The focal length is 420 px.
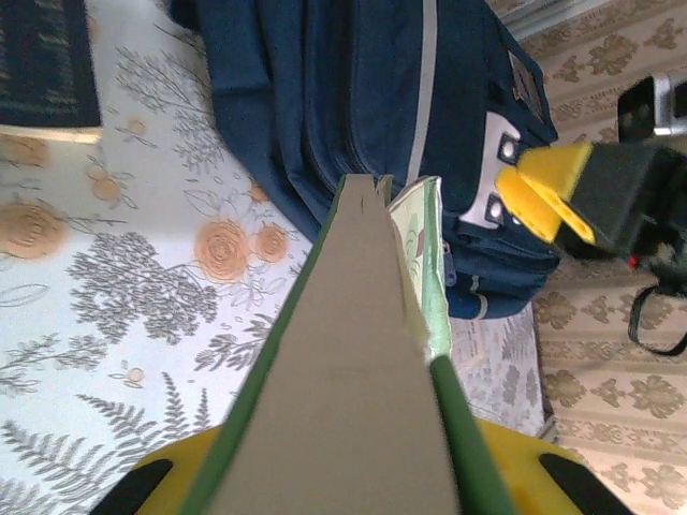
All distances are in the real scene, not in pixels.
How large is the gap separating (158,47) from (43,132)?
0.309 ft

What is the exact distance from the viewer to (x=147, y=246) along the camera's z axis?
0.239 metres

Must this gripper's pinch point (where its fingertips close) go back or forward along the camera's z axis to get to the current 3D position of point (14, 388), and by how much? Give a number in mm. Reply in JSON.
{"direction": "forward", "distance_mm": 94}

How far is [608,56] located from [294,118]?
2.254 ft

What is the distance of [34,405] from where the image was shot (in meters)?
0.192

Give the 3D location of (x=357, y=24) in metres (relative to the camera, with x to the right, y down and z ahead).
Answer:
(0.007, -0.156, 0.276)

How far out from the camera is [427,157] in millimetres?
320

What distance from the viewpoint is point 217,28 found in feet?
0.801

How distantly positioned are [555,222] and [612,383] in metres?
0.544

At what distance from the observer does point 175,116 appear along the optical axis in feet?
0.852

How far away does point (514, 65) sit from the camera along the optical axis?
453mm

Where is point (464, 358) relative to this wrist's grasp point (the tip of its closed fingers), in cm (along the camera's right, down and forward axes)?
(14.0, 8.8, 41.3)

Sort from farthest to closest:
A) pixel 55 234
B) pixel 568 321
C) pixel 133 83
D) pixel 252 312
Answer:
pixel 568 321
pixel 252 312
pixel 133 83
pixel 55 234

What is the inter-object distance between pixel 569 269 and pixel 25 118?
77.3 cm

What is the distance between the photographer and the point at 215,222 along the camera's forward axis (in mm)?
274

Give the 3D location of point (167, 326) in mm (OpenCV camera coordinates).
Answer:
(-105, 40, 243)

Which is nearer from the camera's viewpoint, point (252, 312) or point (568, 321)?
point (252, 312)

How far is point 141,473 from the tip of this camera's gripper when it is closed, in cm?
4.6

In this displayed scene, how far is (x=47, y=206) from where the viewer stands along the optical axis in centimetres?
20.4

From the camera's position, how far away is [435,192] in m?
0.134

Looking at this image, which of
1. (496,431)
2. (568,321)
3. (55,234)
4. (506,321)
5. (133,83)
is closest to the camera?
(496,431)

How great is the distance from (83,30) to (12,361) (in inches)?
6.53

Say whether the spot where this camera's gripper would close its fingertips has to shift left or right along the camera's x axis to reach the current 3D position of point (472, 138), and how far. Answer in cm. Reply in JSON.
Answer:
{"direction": "right", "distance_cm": 10.6}

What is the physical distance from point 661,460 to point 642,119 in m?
0.631

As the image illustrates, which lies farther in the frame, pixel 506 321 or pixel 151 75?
pixel 506 321

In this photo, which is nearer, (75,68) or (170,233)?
(75,68)

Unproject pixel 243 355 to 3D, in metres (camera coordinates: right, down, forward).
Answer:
(-0.070, 0.065, 0.279)
